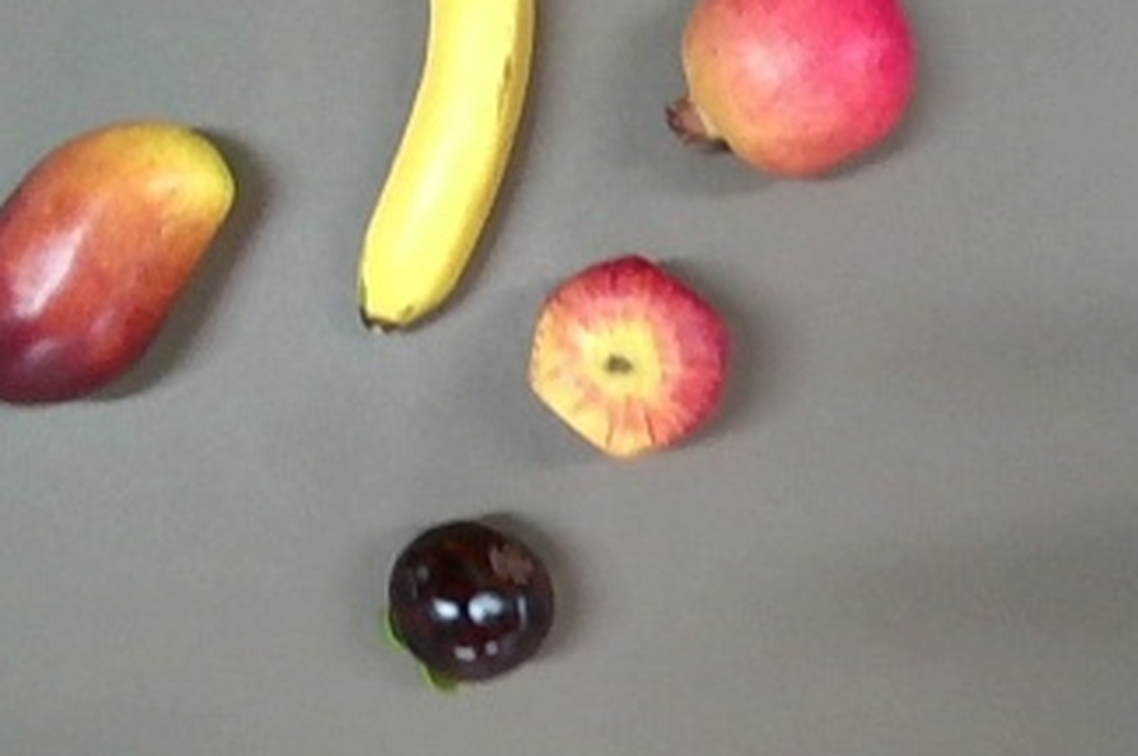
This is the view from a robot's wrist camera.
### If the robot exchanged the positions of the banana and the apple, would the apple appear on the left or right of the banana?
left

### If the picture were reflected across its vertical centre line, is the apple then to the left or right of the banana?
left

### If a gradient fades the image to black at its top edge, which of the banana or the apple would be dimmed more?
the banana

